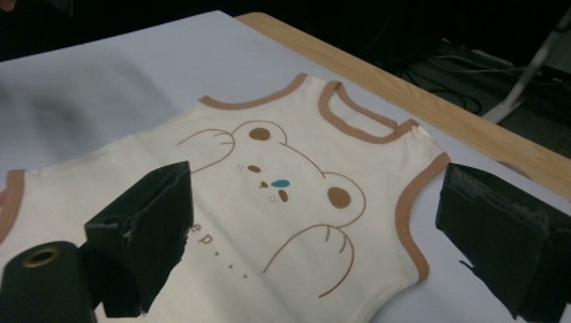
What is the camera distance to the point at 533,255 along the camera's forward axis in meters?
0.060

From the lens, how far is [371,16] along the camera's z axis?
1.402m

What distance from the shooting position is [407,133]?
31.7 cm

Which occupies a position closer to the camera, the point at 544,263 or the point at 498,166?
the point at 544,263

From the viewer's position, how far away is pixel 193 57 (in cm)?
43.2

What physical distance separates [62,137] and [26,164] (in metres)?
0.041

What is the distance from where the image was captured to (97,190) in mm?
255

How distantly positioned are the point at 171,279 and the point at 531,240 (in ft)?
0.672

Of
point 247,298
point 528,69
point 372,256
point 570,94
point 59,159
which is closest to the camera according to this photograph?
point 247,298

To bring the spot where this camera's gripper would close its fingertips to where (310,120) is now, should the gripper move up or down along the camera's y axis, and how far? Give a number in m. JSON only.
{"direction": "up", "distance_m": 0.053}

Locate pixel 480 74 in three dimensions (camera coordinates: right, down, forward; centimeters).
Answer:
(114.0, -50.6, 169.8)

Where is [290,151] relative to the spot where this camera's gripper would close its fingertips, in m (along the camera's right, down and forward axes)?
(-0.004, -0.016, 0.185)

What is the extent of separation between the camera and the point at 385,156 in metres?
0.295

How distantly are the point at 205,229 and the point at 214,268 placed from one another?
0.113 ft

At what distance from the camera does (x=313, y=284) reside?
0.205 m

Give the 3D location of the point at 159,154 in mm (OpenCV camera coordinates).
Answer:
(-124, -7, 288)

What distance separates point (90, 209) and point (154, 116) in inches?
5.07

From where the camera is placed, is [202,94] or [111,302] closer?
[111,302]

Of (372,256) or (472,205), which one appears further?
(372,256)

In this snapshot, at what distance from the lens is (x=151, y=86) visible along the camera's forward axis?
37.4 cm

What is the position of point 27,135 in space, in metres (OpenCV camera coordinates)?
(-0.270, -0.027, 0.305)

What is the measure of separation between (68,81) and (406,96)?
45.8 centimetres

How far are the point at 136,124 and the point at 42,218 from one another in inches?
5.00

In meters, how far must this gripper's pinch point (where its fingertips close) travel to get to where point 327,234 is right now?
0.134

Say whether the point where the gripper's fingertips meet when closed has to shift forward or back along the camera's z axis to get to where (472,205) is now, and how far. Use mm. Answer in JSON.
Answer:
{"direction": "back", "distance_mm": 34}

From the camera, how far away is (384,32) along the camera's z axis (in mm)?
1442

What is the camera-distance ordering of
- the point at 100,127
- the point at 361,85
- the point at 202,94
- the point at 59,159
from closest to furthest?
the point at 59,159
the point at 100,127
the point at 202,94
the point at 361,85
